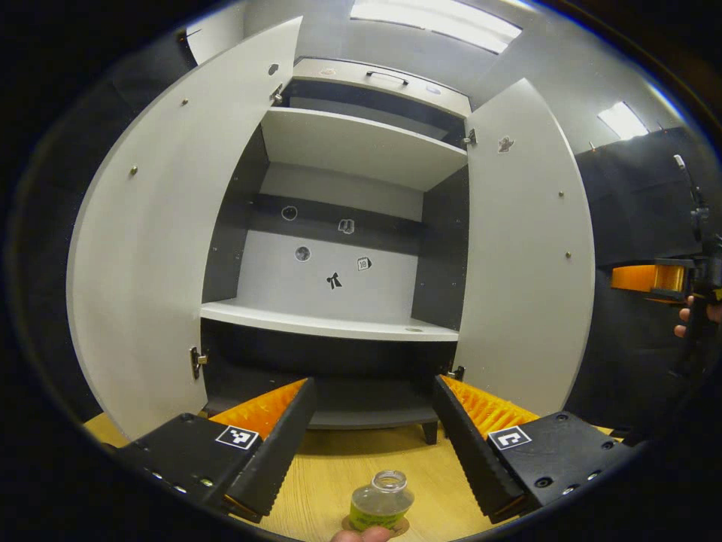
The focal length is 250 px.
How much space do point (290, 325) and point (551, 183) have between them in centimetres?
44.1

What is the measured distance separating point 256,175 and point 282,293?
0.34 metres

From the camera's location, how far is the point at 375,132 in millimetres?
430

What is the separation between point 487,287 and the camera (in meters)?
0.36

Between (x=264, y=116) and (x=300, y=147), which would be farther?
(x=300, y=147)

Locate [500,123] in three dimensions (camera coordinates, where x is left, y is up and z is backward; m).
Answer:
(-0.269, 0.343, -0.339)

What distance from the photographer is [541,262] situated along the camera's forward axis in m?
0.26

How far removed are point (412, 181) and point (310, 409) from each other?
0.65 metres

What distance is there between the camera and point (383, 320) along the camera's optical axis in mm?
663

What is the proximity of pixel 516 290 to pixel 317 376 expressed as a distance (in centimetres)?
50.6

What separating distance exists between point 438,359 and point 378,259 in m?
0.33

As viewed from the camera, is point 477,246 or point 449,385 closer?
point 449,385

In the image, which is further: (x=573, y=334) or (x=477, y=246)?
(x=477, y=246)

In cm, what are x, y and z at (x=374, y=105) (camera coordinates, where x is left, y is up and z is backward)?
(-2.1, 48.0, -48.6)

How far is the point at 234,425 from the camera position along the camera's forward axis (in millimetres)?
77

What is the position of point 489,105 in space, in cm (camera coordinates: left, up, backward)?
(-27.8, 43.3, -36.6)

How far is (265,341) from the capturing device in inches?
22.10

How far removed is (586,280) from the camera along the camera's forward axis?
7.19 inches

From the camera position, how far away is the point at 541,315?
0.796 feet

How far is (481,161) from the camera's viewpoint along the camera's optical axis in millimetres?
407

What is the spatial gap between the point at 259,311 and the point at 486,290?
402 mm

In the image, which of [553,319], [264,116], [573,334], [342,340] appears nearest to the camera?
[573,334]

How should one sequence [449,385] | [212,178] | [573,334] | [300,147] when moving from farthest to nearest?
[300,147] > [212,178] > [573,334] > [449,385]
